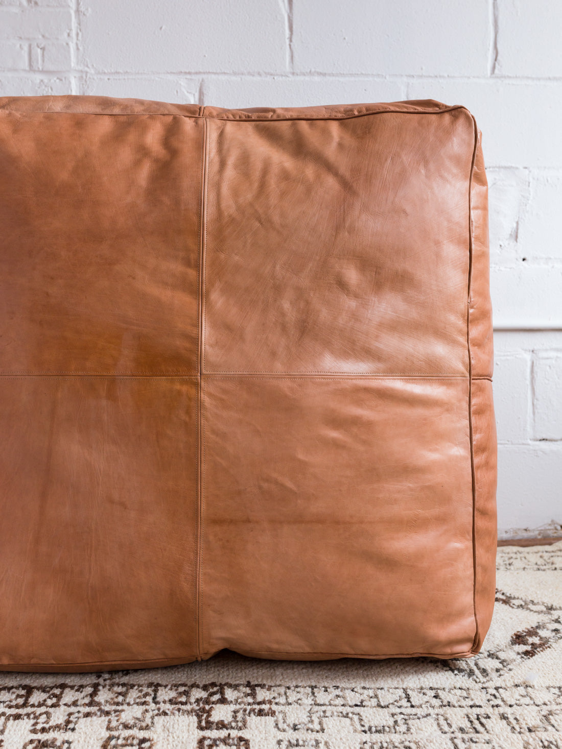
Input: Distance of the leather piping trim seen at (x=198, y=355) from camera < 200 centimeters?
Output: yes
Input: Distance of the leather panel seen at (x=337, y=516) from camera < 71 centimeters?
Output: no
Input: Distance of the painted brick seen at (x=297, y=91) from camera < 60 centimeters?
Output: no
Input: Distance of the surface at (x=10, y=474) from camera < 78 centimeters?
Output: no
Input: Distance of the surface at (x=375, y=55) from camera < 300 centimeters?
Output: yes
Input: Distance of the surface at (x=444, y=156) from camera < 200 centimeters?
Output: yes
